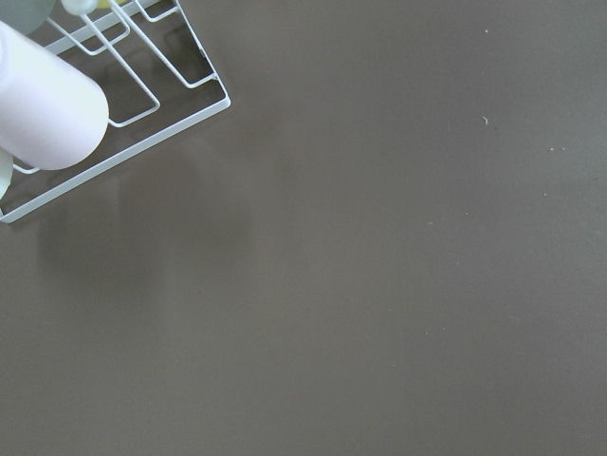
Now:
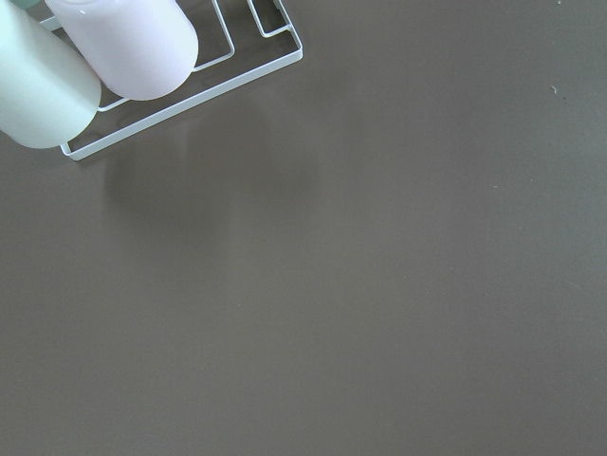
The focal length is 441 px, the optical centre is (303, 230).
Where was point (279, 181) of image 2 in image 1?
[212, 232]
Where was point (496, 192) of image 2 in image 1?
[431, 229]
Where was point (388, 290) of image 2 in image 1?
[326, 337]
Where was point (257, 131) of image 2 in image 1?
[188, 182]
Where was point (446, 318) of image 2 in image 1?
[386, 362]
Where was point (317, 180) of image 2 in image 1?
[250, 229]
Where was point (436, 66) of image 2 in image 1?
[365, 104]
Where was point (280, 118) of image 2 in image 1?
[211, 167]
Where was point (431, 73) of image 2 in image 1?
[360, 112]
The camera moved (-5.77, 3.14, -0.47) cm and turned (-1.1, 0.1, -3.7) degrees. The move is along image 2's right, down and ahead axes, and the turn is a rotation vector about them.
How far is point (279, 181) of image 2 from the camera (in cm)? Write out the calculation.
In image 1: (212, 232)
Lens distortion: small
Without the rotation = (212, 232) rotated by (1.1, -0.1, 3.7) degrees = (212, 218)
Parallax in x = 212 - 279 = -67 px
Pixels from centre = 212 - 303 = -91 px
Depth = (focal length · move right - pixels from centre · move ahead) / parallax = (441 · (-5.77) - (-91) · (-0.47)) / (-67) = (-2544.57 - 42.77) / (-67) = -2587.34 / (-67) = 38.6 cm
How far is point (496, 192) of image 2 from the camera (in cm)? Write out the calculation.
In image 1: (431, 229)
Lens distortion: small
Without the rotation = (431, 229) rotated by (1.1, -0.1, 3.7) degrees = (430, 229)
Parallax in x = 430 - 496 = -66 px
Pixels from centre = 430 - 303 = 127 px
Depth = (focal length · move right - pixels from centre · move ahead) / parallax = (441 · (-5.77) - 127 · (-0.47)) / (-66) = (-2544.57 - (-59.69)) / (-66) = -2484.88 / (-66) = 37.6 cm
